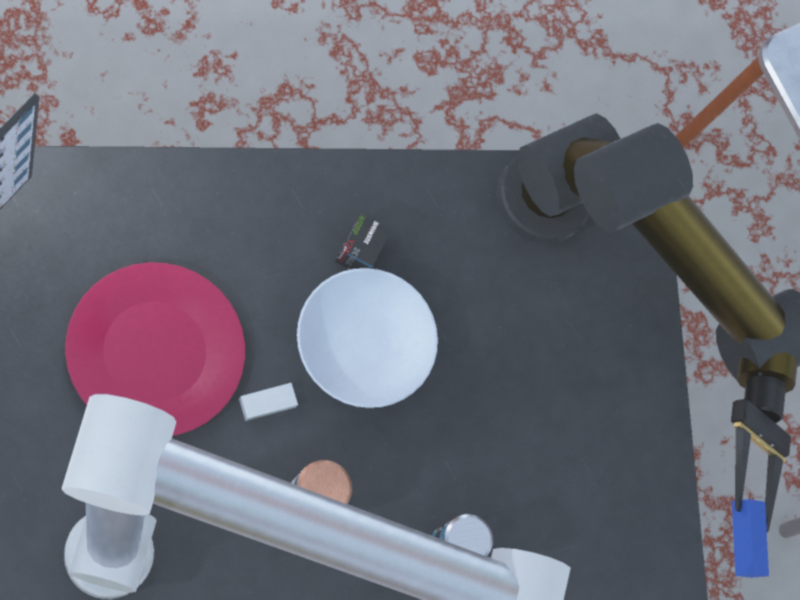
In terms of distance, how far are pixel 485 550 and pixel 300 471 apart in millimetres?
287

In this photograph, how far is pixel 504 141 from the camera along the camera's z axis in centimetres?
363.9

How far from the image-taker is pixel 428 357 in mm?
2785

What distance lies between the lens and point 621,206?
100.60 inches

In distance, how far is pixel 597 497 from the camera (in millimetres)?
2826

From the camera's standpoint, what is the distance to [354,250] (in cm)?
277.5

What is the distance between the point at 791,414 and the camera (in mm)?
3624

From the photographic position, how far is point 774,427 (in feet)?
9.20

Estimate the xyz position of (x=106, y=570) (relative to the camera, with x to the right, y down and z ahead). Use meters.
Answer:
(-0.373, 0.343, 2.524)

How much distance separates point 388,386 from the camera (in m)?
2.79

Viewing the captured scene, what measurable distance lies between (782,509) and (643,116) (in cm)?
76.8

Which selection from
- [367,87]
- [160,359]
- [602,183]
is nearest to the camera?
[602,183]

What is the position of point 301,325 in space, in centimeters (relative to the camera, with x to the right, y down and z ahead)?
(-13.7, 3.5, 275.7)

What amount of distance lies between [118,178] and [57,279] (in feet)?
0.56

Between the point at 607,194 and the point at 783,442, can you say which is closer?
the point at 607,194

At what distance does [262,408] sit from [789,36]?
1.16 metres

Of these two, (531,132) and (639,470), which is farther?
(531,132)
